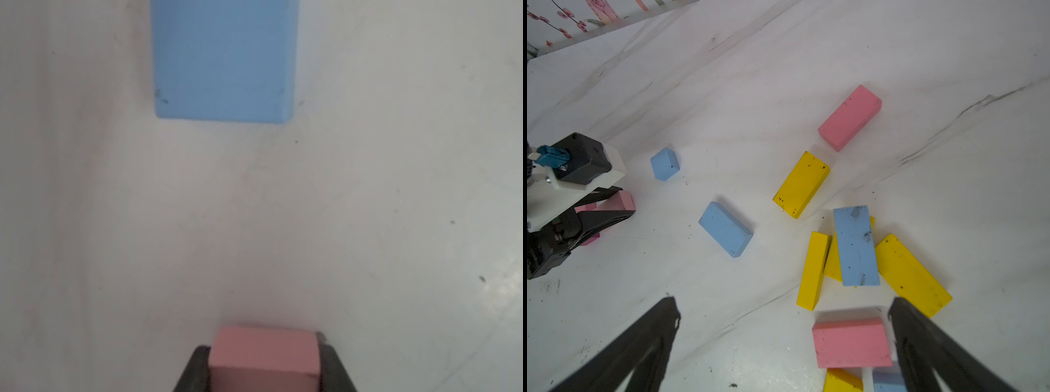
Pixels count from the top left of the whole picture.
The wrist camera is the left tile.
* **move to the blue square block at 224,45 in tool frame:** left: 0.3 inches, then up: 3.2 inches, then forward: 0.4 inches
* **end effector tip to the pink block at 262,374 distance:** 0.6 inches
